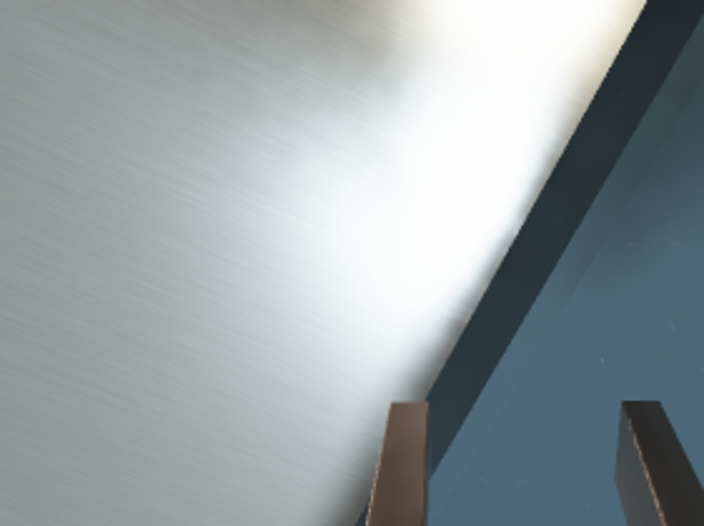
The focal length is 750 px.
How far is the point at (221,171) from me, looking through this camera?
roughly 0.131 m
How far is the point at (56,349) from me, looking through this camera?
roughly 0.154 m
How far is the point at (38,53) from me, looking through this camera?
roughly 0.125 m
